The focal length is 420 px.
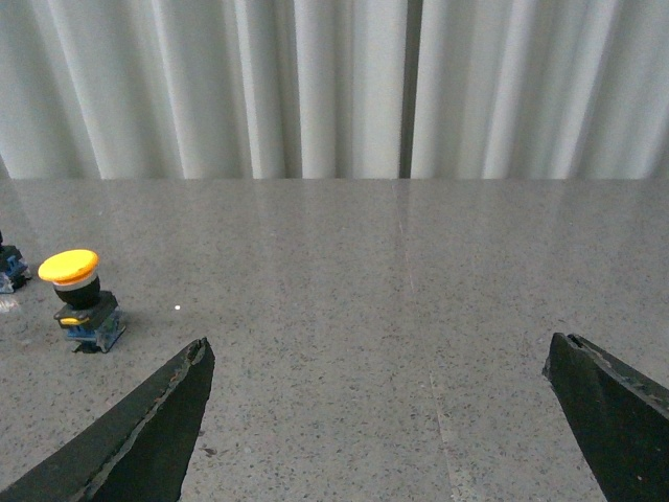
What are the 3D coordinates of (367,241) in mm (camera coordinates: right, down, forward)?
(39, -18, 496)

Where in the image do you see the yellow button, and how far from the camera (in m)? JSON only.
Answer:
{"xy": [78, 298], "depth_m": 0.309}

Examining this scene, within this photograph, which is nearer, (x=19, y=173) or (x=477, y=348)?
(x=477, y=348)

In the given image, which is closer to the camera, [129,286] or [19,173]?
[129,286]

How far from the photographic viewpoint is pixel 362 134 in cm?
68.2

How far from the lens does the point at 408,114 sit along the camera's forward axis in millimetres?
669

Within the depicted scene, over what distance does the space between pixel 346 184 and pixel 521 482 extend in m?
0.49

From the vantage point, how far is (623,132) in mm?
664

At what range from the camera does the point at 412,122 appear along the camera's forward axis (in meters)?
0.68

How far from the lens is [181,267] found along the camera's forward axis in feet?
1.47

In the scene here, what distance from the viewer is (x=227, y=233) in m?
0.52

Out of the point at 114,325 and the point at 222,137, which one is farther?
the point at 222,137

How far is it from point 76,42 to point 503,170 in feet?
2.25

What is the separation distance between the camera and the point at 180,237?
504 mm

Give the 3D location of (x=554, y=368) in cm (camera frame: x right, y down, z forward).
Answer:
(5.3, 2.7, 9.9)

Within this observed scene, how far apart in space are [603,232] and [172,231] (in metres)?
0.54

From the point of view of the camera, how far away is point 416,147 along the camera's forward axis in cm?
67.9

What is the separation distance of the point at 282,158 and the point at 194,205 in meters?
0.19
